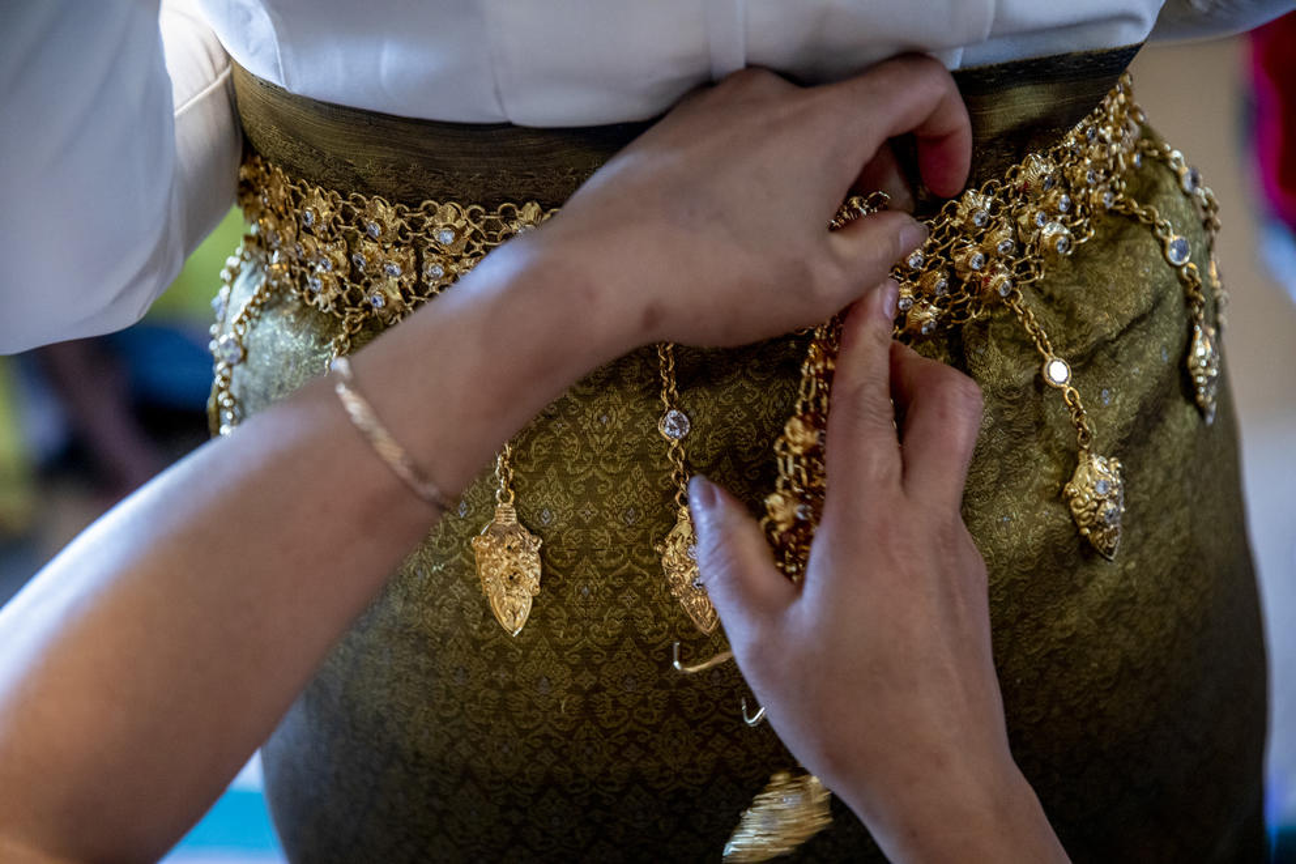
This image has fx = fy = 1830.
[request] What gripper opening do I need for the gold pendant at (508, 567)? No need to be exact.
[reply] 20 millimeters
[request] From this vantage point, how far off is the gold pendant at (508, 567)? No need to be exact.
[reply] 592 millimeters
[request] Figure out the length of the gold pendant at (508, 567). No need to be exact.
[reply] 43 millimeters
